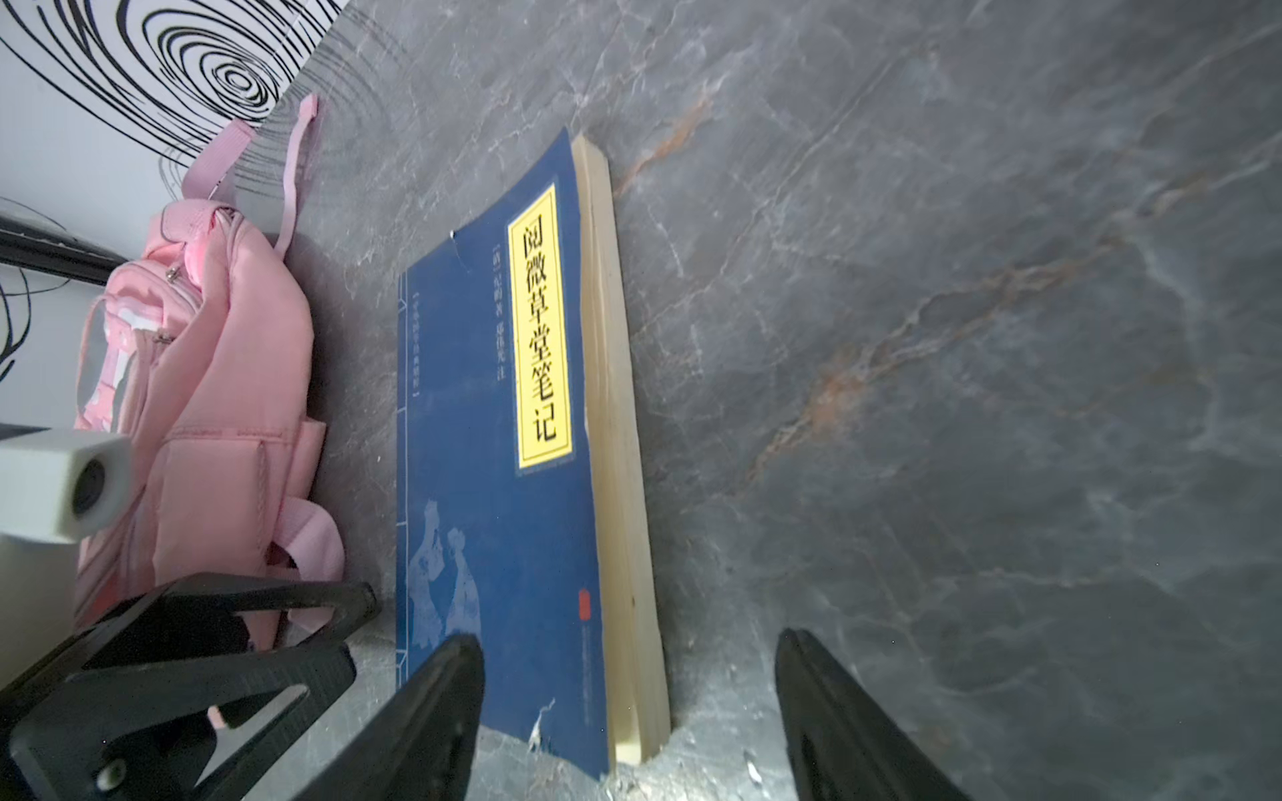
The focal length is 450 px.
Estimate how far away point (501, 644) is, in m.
0.152
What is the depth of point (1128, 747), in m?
0.081
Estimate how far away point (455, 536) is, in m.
0.178
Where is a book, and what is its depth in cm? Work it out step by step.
Pixel: (523, 535)
Opposite edges: (480, 216), (539, 748)
Span in pixels = √((539 - 480)² + (748 - 216)²) = 535 px
Physical span ≈ 18.4 cm
Distance = focal length · physical span / span in pixels = 450 · 18.4 / 535 = 15.5 cm
